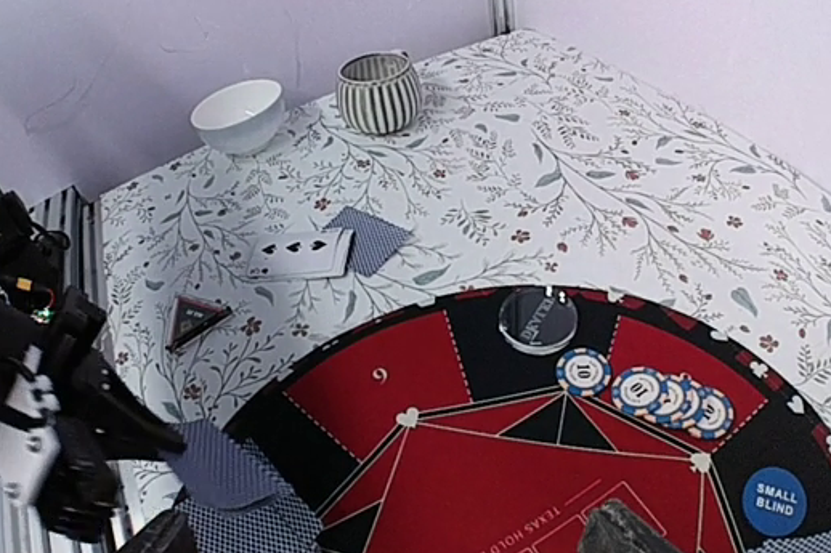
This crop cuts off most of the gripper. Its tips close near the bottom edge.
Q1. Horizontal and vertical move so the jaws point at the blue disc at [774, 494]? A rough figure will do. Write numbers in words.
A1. right: twenty-five centimetres; down: sixteen centimetres

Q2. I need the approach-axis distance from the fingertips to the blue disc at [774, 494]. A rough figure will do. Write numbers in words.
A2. eleven centimetres

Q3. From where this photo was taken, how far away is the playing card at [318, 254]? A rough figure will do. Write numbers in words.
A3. fifty centimetres

